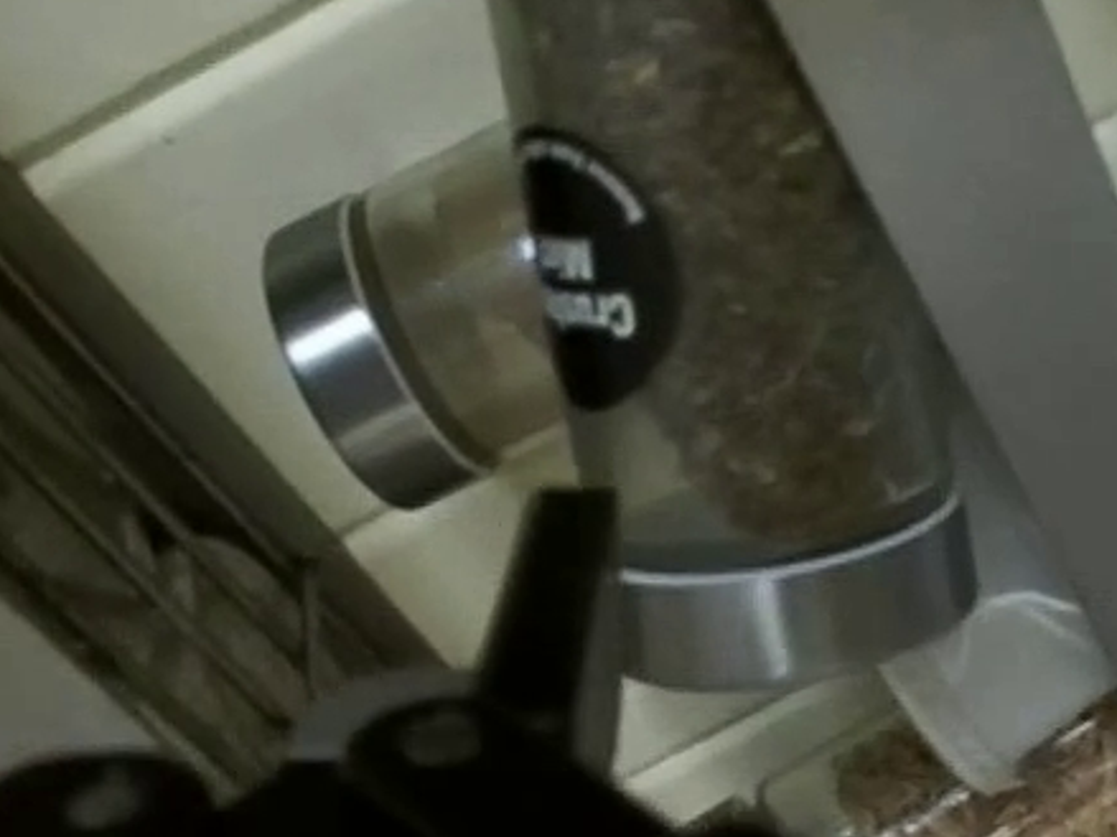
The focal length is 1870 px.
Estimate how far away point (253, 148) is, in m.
0.264
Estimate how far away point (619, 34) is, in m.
0.190
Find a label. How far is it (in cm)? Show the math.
Position in the image: (604, 258)
Opposite edges: (580, 140), (630, 392)
Size in pixels = sqrt((630 - 580)^2 + (392 - 140)^2) = 257 px
Real size ≈ 2.7 cm
Depth = focal length * real size / size in pixels = 1870 * 2.7 / 257 = 19.6 cm
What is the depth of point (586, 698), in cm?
13.2
